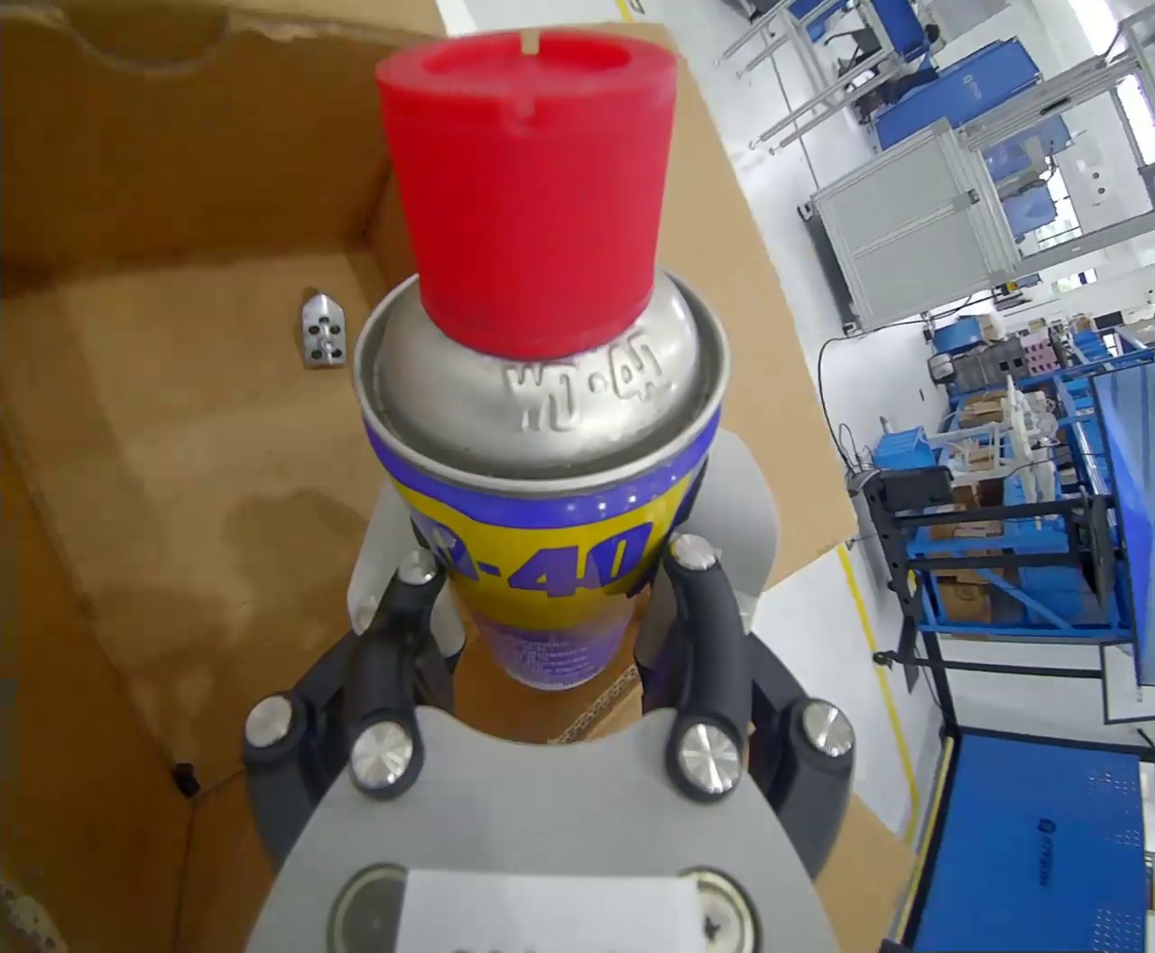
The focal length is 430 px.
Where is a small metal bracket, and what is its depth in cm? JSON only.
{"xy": [322, 319], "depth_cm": 26.1}
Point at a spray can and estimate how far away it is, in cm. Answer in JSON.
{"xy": [539, 385], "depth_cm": 6.0}
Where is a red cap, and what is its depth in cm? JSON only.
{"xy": [527, 163], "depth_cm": 4.3}
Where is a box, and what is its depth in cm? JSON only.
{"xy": [194, 163], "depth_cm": 18.7}
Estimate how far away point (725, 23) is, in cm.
240.7
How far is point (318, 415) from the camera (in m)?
0.266
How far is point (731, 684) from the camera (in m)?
0.066
